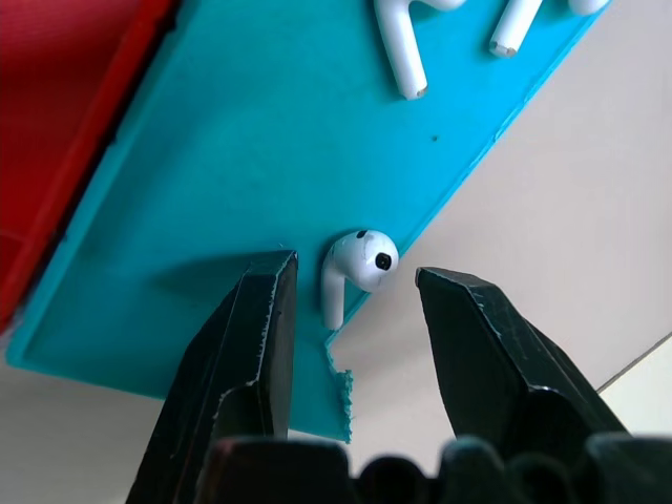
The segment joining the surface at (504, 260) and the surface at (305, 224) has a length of 64 mm.
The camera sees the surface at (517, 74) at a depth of 96 mm.
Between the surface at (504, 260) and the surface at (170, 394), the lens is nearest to the surface at (170, 394).
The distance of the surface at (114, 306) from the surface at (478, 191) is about 90 mm.
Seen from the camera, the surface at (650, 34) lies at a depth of 103 mm.
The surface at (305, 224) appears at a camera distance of 97 mm.
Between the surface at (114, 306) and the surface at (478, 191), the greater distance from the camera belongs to the surface at (478, 191).
